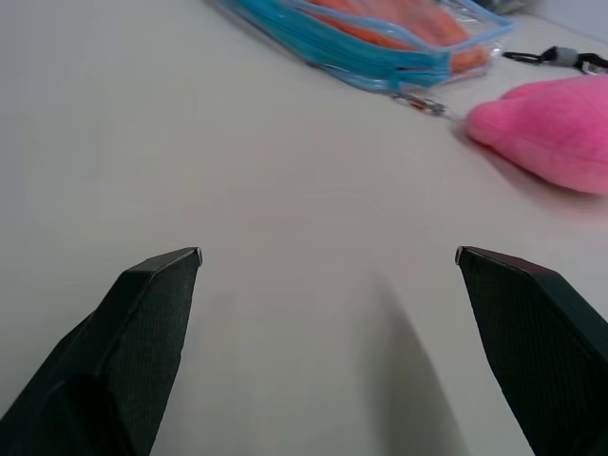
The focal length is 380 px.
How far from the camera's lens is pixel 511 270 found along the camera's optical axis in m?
0.08

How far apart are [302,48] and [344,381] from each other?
0.23m

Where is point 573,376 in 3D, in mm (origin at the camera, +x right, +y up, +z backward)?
(44, -24, -59)

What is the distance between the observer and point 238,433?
8.8 cm

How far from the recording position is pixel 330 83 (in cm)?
25.7

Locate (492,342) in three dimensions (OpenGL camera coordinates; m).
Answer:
(0.043, -0.026, -0.083)

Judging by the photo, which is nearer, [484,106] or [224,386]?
[224,386]

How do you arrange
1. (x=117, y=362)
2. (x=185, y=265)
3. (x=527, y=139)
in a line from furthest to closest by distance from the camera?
(x=527, y=139)
(x=185, y=265)
(x=117, y=362)

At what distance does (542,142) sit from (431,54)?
9.0 centimetres

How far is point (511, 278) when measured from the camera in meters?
0.08

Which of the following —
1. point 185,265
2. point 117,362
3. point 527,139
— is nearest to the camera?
point 117,362

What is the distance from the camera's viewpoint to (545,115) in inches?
7.75

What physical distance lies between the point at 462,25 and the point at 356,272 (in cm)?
29.3

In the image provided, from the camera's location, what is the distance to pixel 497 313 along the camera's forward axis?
0.08 m

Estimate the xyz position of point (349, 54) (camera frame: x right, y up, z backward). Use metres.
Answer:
(0.033, 0.113, -0.245)

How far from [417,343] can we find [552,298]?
0.06 metres

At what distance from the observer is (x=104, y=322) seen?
0.06m

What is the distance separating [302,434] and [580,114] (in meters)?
0.20

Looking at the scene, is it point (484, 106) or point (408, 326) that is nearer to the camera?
point (408, 326)

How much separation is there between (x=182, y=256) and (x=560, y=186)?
0.22m

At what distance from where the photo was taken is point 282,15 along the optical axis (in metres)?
0.26

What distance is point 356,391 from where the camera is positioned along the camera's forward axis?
4.07 inches
